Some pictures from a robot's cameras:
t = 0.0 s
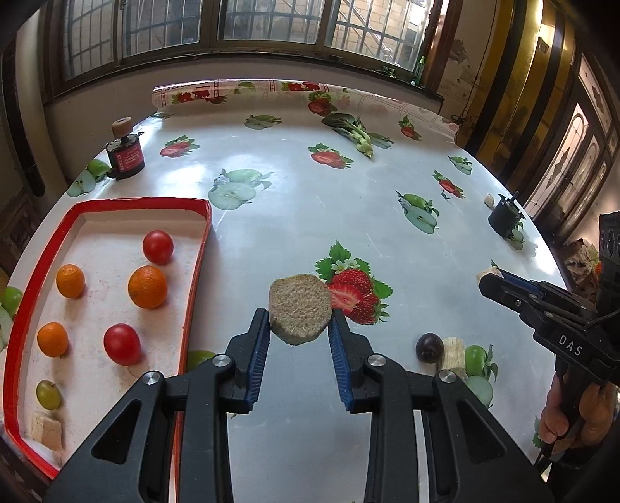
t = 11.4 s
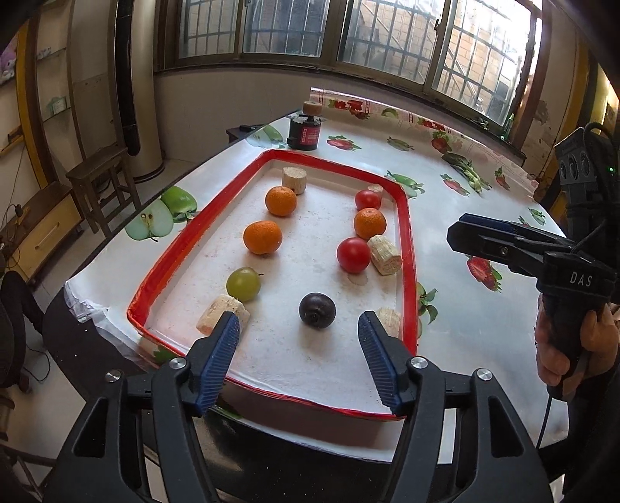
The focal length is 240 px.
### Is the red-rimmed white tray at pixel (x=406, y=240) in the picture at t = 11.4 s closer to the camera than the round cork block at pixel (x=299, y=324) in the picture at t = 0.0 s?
No.

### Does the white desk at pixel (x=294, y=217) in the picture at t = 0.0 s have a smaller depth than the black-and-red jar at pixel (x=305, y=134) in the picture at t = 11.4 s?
Yes.

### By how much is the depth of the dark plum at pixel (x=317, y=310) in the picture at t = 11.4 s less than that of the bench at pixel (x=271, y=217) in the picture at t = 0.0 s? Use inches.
4.0 in.

